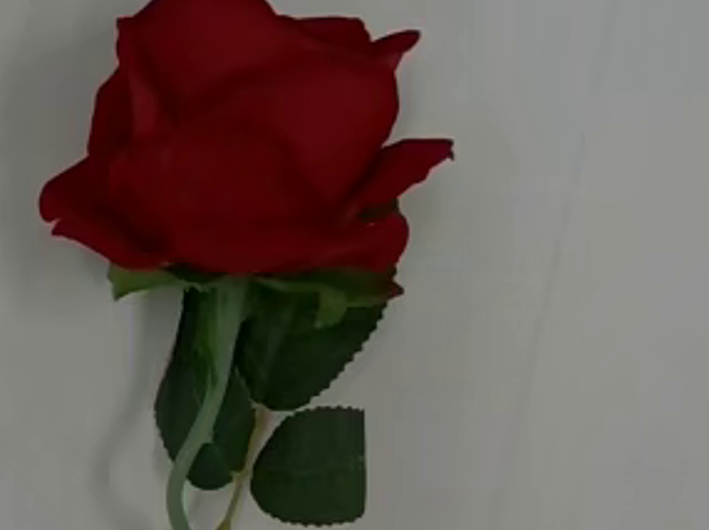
The serrated green leaf located at (308, 469) width?
Answer: 1.2 in
How far away from the viewer does the serrated green leaf located at (308, 469) sit?
A: 7.2 in
B: 10.5 in
Answer: B
i need the depth for the thin stem located at (226, 303)
A: 9.7 in
B: 20.9 in
C: 44.9 in
Answer: A
